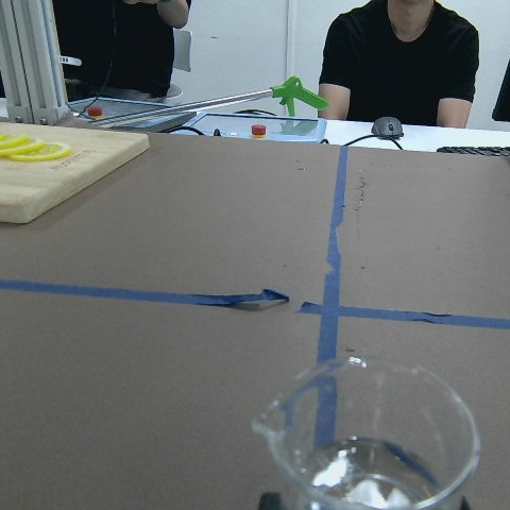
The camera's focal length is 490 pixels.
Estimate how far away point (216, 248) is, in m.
0.36
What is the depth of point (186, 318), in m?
0.28
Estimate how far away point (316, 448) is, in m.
0.20
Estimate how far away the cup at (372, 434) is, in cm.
20.3
